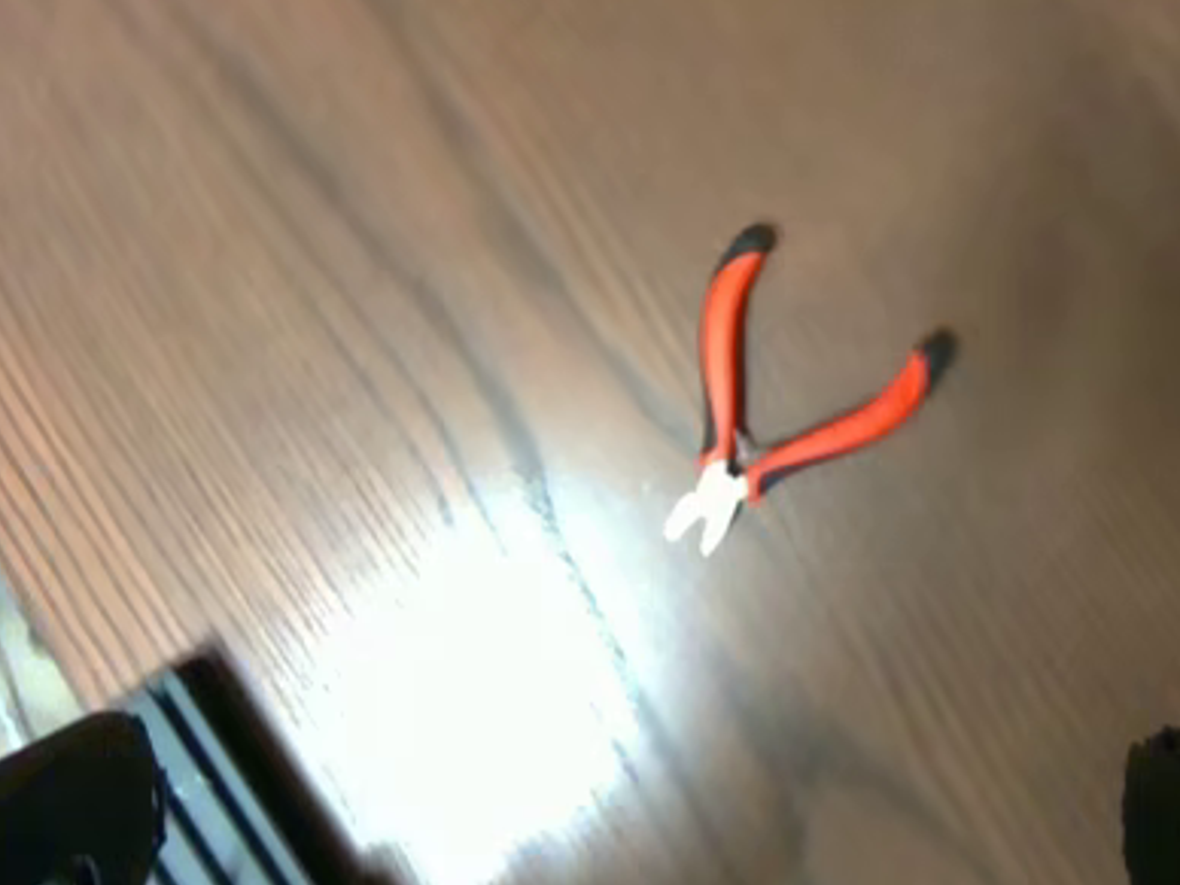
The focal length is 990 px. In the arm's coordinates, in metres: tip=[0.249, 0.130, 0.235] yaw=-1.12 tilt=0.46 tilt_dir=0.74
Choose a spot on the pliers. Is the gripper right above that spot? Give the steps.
Pliers: pixel (743, 469)
Spot straight below the gripper: (741, 513)
Offset right in the image ≈ 0.001 m
Offset up in the image ≈ 0.015 m
Image right, in the arm's axes = (cos(yaw), sin(yaw)) = (cos(-1.12), sin(-1.12)) = (0.436, -0.900)
Image up, in the arm's axes = (-sin(yaw), cos(yaw)) = (0.900, 0.436)
Move = offset right × image right + offset up × image up = 0.001 × (0.436, -0.900) + 0.015 × (0.900, 0.436) = (0.014, 0.006) m
New position = tip + move = (0.249, 0.130) + (0.014, 0.006) = (0.263, 0.136) m
Length of the move = √(0.014² + 0.006²) = 0.015 m
Lined up (within 0.02 m)? 0.015 < 0.02, so yes
